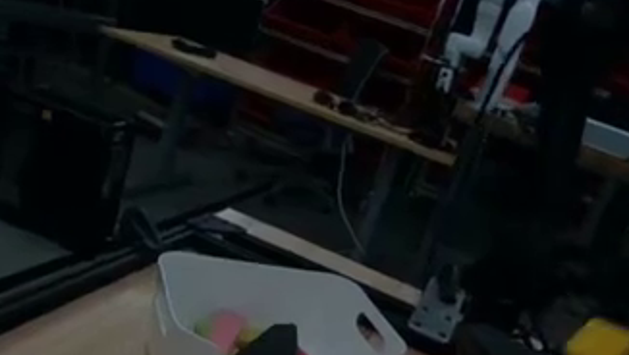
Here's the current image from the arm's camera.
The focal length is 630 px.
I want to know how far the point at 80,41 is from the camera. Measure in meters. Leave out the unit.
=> 3.75
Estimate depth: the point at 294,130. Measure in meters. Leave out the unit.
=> 4.09
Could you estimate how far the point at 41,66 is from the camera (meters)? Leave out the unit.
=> 3.65
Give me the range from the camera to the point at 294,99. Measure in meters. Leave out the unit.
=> 2.92
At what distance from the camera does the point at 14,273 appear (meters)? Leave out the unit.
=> 2.25
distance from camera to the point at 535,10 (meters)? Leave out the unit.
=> 2.32
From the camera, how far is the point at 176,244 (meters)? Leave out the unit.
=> 0.74
